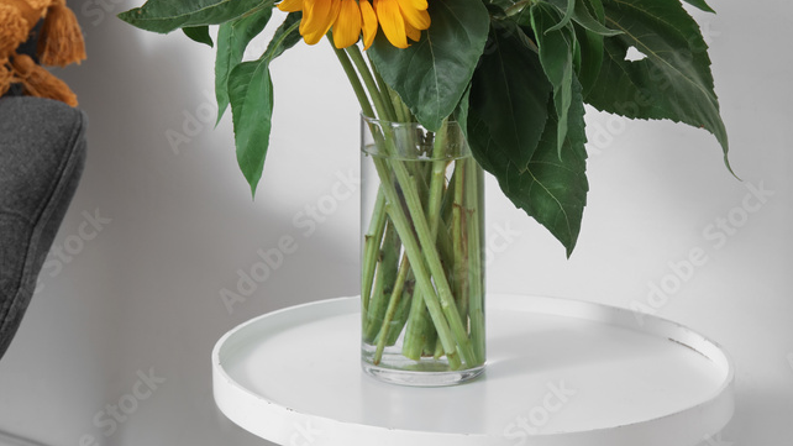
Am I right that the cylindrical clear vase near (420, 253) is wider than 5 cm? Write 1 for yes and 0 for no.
1
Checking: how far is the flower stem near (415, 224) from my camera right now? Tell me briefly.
Roughly 139 cm from the viewpoint.
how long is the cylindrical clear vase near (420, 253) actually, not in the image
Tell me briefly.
Probably 20 cm.
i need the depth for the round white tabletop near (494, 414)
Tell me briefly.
Its depth is about 136 cm.
